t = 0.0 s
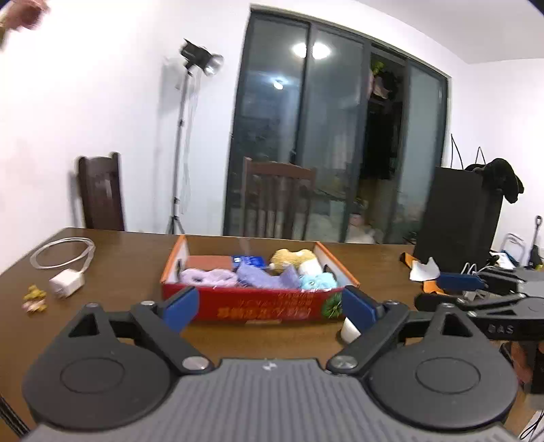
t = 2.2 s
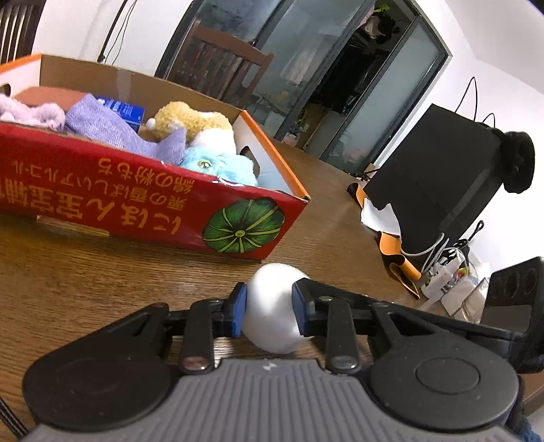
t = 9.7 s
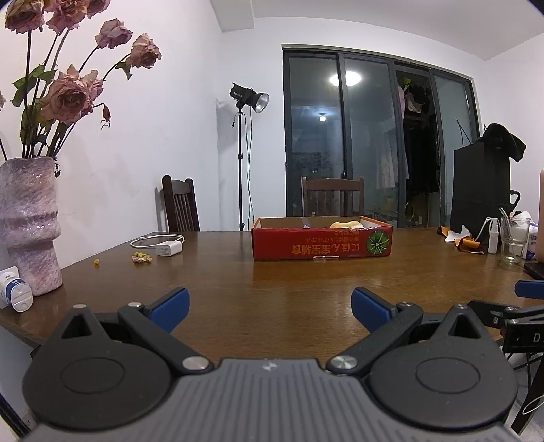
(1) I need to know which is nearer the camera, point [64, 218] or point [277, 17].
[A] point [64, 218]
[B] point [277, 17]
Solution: A
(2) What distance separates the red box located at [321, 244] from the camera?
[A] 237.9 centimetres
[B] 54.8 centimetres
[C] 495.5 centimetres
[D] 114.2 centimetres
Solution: B
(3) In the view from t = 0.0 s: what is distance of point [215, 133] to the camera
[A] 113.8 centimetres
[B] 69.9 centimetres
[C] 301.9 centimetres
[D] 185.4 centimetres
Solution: D
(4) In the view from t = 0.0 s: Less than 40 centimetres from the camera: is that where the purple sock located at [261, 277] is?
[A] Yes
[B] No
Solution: B
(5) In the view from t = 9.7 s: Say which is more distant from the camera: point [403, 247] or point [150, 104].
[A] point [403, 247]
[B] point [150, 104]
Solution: B
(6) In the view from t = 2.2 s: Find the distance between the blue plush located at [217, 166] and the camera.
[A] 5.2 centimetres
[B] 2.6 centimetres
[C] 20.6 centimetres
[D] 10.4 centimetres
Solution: C
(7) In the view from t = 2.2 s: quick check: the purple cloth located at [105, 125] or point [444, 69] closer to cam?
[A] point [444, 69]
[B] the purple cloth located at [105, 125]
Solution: B
